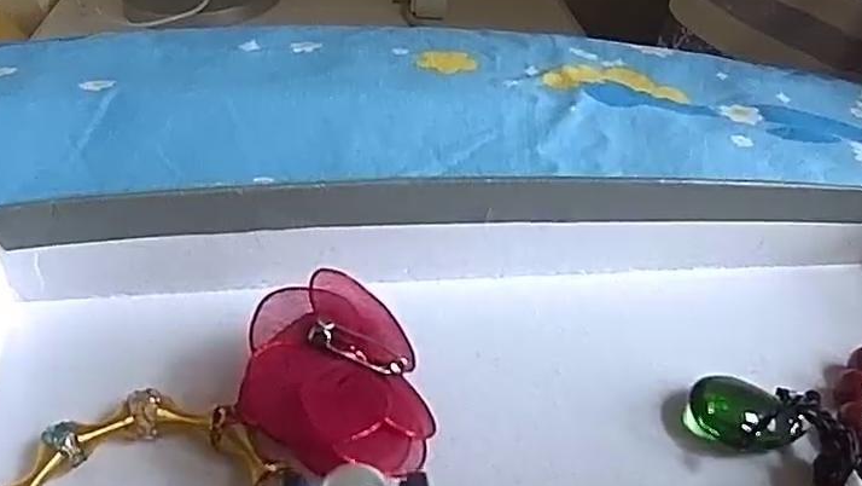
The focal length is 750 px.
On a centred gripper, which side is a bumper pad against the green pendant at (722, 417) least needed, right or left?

left

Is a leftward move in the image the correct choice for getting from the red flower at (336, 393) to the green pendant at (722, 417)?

no

